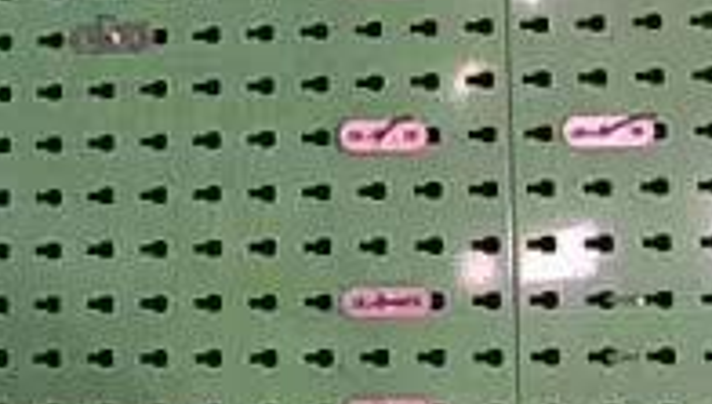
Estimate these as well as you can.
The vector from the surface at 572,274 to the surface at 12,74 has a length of 21.4 inches.
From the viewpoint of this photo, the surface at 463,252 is 28.3 inches away.
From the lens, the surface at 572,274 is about 28.5 inches away.
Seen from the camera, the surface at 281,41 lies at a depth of 28.8 inches.
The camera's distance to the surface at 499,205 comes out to 28.6 inches.
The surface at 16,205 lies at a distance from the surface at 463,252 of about 16.2 inches.
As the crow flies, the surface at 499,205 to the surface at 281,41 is 9.7 inches.
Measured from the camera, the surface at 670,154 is 29.3 inches away.
